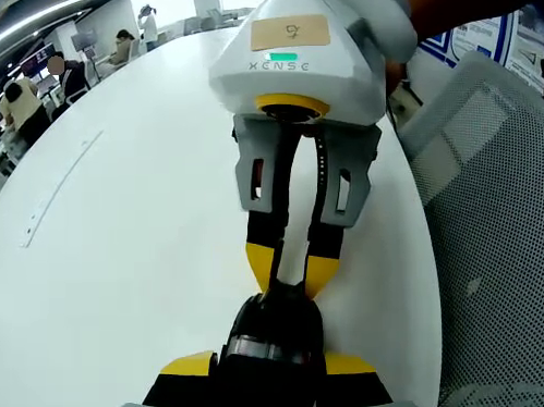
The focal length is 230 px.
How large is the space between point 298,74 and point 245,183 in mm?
94

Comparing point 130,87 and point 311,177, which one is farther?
point 130,87

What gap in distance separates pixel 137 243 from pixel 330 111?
23.0 centimetres

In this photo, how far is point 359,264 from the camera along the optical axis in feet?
0.610

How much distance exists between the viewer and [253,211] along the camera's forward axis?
160 mm

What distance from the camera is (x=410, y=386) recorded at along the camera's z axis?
4.48 inches

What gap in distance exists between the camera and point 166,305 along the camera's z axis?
0.176 metres

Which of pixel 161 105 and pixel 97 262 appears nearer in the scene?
pixel 97 262

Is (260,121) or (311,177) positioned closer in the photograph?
(260,121)

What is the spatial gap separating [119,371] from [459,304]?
1.108 ft

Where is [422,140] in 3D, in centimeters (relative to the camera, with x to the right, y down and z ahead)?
(21.9, -10.3, 28.3)

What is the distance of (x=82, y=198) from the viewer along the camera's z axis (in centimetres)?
28.8

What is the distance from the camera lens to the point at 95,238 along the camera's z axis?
0.232 meters

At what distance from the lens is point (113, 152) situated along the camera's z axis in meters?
0.352

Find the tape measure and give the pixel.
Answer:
(269, 340)

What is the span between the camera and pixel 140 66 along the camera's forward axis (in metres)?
0.877

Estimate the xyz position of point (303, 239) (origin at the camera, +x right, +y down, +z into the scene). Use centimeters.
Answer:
(2.9, 3.3, 20.6)

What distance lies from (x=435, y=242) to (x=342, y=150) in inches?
7.19
